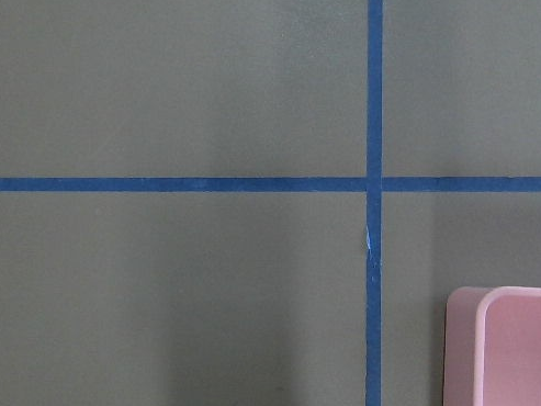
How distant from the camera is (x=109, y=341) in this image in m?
0.355

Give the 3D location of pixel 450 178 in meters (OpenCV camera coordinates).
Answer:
(0.120, -0.017, 0.335)

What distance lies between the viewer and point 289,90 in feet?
1.155

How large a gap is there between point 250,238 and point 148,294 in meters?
0.081

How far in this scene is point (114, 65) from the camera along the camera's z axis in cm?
36.8

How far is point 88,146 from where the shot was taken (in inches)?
14.44

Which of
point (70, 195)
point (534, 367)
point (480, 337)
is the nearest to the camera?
point (480, 337)

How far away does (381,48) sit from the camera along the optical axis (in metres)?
0.346

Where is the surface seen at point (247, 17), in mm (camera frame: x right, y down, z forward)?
(-16, -130, 359)

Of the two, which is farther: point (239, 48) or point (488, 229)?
point (239, 48)

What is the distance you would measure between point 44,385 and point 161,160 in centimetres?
17.7

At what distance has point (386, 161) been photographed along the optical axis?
341mm

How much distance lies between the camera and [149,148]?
0.361 metres

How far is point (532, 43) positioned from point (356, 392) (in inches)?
10.29

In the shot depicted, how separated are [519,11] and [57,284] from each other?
1.210 ft

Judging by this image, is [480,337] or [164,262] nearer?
[480,337]

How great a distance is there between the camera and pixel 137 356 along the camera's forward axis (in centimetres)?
35.2

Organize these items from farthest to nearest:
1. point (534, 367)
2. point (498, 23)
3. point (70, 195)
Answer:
point (70, 195)
point (498, 23)
point (534, 367)

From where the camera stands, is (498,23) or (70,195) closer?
(498,23)

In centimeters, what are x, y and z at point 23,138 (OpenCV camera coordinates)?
(-17.7, -4.6, 37.3)

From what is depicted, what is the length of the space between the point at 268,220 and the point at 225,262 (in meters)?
0.042

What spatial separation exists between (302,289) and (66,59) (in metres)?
0.235

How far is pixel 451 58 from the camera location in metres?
0.340
